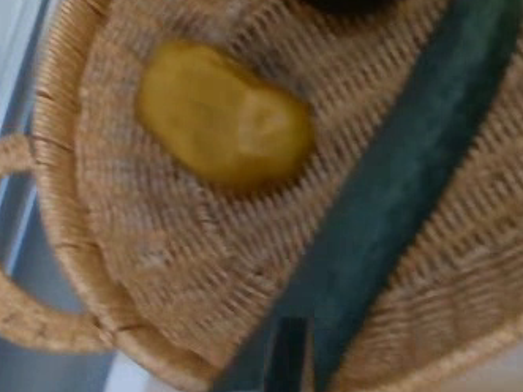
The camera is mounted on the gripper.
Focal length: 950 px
Guess the length of the yellow vegetable. (Unit: inches) Answer: 3.5in, roughly.
What's the yellow vegetable's width (inches)? Answer: About 2.1in, judging by the image.
I'd like the distance from the camera to the long cucumber. (Unit: inches) Answer: 15.1in, roughly.
Estimate depth: the yellow vegetable. (Unit: inches) Answer: About 16.9in.
what's the real distance the long cucumber seen at (x=411, y=163) to the yellow vegetable seen at (x=225, y=117)
(Unit: inches) Answer: Best guess: 3.8in.
